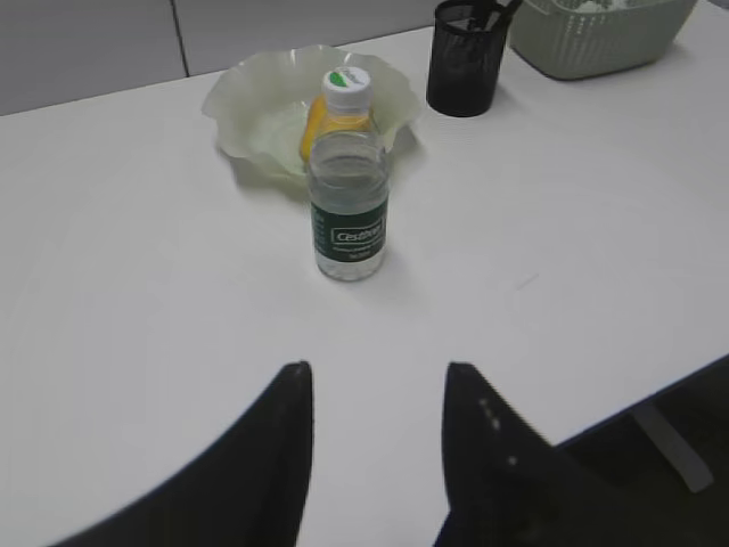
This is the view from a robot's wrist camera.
* **Euclidean distance pixel (485, 367) to the bottle at (350, 205):** 15.3 centimeters
* **pixel (429, 431) → pixel (7, 169) length:** 47.8 centimeters
* **pixel (237, 89) distance from pixel (705, 153):** 49.4 centimeters
* **range to the bottle at (350, 205):** 40.1 centimeters
* **pixel (616, 350) to pixel (710, 361) straight line:** 6.7 centimeters
* **pixel (237, 89) distance from viewpoint:** 58.7 centimeters
